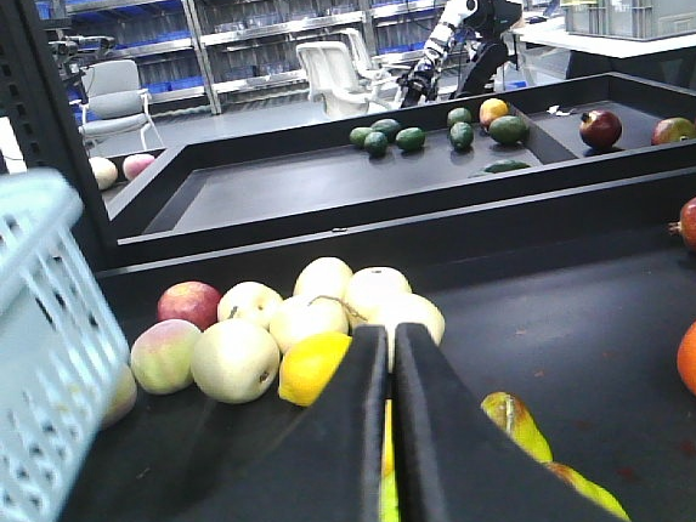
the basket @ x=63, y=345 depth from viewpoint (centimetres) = 42.6
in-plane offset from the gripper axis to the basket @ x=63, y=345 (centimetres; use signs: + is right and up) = [-22.2, -16.4]
